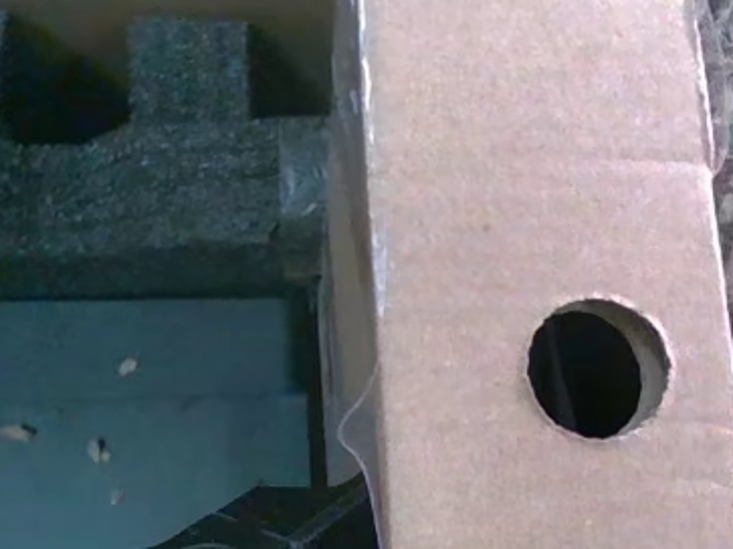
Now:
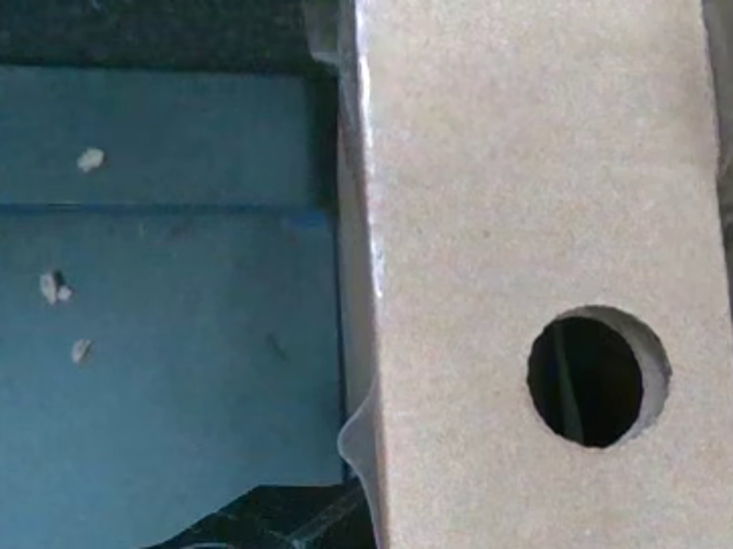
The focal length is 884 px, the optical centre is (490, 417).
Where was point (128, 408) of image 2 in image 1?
[151, 539]
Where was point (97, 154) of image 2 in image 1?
[133, 362]
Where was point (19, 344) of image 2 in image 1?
[71, 492]
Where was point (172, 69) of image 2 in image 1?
[187, 295]
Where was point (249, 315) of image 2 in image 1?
[242, 467]
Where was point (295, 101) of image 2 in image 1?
[278, 316]
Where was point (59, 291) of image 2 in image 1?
[102, 453]
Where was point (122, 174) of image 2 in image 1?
[149, 372]
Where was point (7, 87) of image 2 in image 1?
[68, 314]
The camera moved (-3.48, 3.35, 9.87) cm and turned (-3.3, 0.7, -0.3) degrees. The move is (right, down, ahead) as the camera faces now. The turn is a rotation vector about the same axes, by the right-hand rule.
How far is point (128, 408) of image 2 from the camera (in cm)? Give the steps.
Same point in image 1: (151, 539)
Lens distortion: small
Corrected for the turn = (151, 539) rotated by (3.3, -0.7, 0.3) degrees = (140, 486)
Disparity in y = 486 − 408 = 78 px
Pixels from centre = 486 − 417 = 69 px
Depth = (focal length × move down − pixels from centre × move ahead) / disparity = (884 × 3.35 − 69 × 9.87) / 78 = (2961.4 − 681.03) / 78 = 2280.37 / 78 = 29.2 cm
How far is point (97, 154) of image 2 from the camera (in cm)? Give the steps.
Same point in image 1: (133, 362)
Lens distortion: small
Corrected for the turn = (133, 362) rotated by (3.3, -0.7, 0.3) degrees = (119, 308)
Disparity in y = 308 − 154 = 154 px
Pixels from centre = 308 − 417 = -109 px
Depth = (focal length × move down − pixels from centre × move ahead) / disparity = (884 × 3.35 − (-109) × 9.87) / 154 = (2961.4 − (-1075.83)) / 154 = 4037.23 / 154 = 26.2 cm
